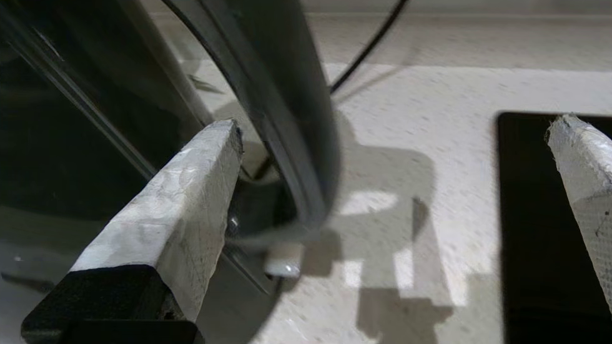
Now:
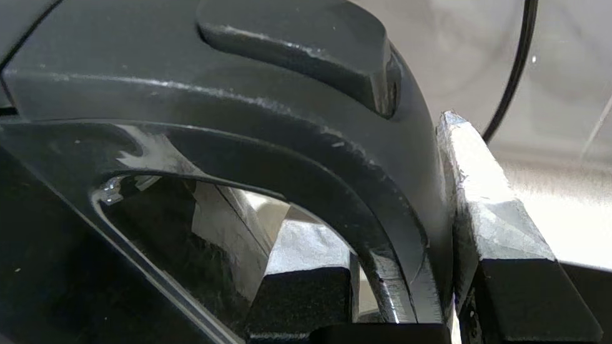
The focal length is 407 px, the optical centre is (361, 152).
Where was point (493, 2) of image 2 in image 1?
out of view
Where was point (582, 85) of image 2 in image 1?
out of view
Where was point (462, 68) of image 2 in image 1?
out of view
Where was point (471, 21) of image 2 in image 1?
out of view
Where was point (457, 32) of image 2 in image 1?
out of view
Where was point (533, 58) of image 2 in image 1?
out of view
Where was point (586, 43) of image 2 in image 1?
out of view
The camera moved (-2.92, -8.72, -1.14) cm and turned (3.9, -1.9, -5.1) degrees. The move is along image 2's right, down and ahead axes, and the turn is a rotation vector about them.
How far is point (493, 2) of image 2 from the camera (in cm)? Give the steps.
Same point in image 1: out of view, so can't triangulate
Estimated depth ≈ 24.9 cm
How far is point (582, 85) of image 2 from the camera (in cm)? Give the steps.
Same point in image 1: out of view, so can't triangulate
Estimated depth ≈ 27.8 cm
